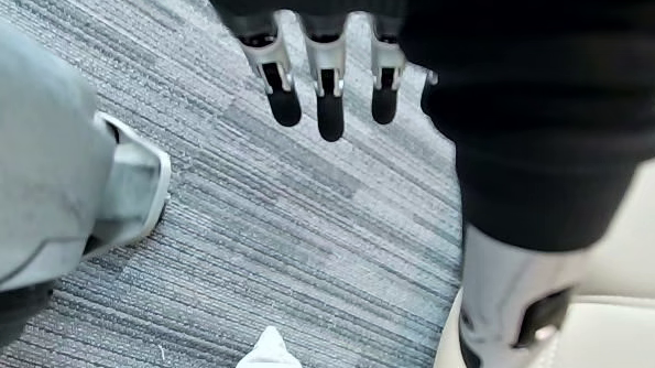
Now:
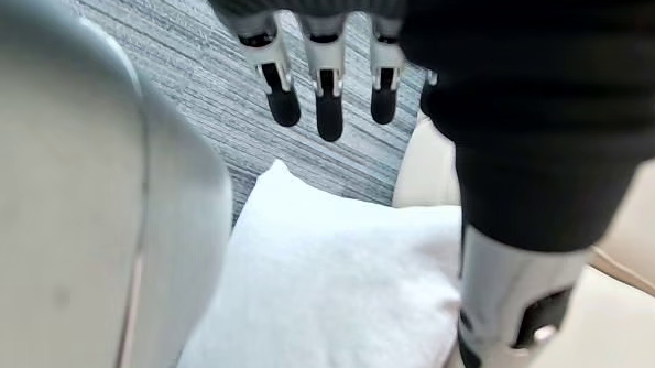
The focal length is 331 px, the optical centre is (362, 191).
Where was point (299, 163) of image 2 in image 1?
[302, 330]
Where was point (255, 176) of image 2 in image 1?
[235, 360]
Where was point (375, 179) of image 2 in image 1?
[404, 339]
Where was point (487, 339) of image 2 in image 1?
on the gripper
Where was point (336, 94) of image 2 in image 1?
on the gripper
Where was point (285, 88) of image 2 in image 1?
on the gripper
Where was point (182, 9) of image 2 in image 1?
[157, 124]
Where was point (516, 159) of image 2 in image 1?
on the gripper
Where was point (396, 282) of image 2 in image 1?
out of view
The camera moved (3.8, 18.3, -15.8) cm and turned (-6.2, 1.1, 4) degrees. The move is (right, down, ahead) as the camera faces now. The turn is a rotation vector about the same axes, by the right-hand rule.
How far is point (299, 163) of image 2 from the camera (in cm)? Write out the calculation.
In image 1: (302, 330)
Lens distortion: small
Corrected for the turn = (302, 330) rotated by (6.2, -1.1, -4) degrees = (306, 294)
Parallax in y = 294 - 163 = 131 px
Pixels from centre = 294 - 191 = 103 px
Depth = (focal length * move down - pixels from centre * move ahead) / parallax = (331 * 18.3 - 103 * (-15.8)) / 131 = (6057.3 - (-1627.4)) / 131 = 7684.7 / 131 = 58.7 cm
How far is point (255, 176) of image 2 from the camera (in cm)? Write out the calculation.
In image 1: (235, 360)
Lens distortion: small
Corrected for the turn = (235, 360) rotated by (6.2, -1.1, -4) degrees = (244, 326)
Parallax in y = 326 - 176 = 150 px
Pixels from centre = 326 - 191 = 135 px
Depth = (focal length * move down - pixels from centre * move ahead) / parallax = (331 * 18.3 - 135 * (-15.8)) / 150 = (6057.3 - (-2133)) / 150 = 8190.3 / 150 = 54.6 cm
